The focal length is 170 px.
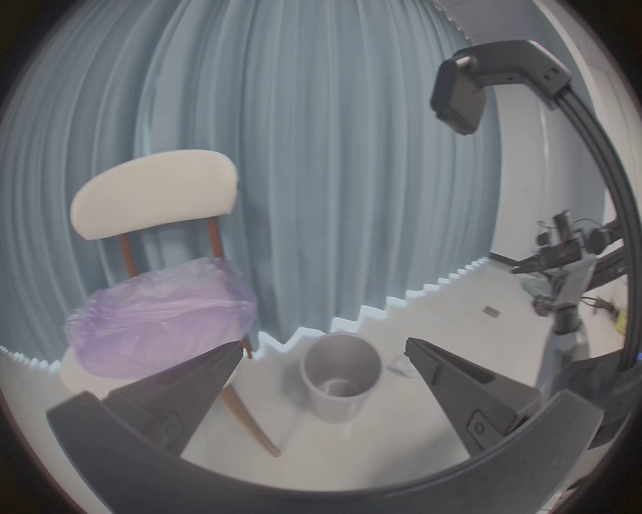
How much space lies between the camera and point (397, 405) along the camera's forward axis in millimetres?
463

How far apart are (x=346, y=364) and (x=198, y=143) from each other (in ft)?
2.89

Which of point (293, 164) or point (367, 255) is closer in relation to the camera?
point (293, 164)

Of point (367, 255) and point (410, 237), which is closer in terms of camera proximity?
point (367, 255)

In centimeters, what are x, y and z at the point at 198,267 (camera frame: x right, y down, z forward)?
(-29.9, 2.4, 36.7)

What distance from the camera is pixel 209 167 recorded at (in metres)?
0.35

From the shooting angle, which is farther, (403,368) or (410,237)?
(410,237)

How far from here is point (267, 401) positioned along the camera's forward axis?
0.49 metres

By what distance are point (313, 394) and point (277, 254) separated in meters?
0.44

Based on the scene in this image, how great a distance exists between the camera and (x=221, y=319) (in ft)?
0.85

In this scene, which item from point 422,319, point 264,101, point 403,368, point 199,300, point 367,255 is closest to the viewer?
point 199,300

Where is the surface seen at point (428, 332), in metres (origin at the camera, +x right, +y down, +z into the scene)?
(0.575, 0.400, 0.793)

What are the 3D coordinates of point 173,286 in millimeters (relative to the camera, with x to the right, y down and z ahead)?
(-332, 66, 314)

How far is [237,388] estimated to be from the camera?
525mm

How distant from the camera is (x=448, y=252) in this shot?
1.17 metres

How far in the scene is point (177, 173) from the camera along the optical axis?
0.34m

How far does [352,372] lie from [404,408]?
23.4cm

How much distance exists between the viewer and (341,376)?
572 millimetres

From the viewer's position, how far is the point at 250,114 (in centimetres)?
45.3

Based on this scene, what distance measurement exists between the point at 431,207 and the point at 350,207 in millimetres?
606

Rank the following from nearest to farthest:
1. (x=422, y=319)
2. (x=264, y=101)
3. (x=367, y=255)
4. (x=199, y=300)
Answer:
(x=199, y=300) < (x=264, y=101) < (x=367, y=255) < (x=422, y=319)

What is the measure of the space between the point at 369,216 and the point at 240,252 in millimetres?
528

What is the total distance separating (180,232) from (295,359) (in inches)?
26.22
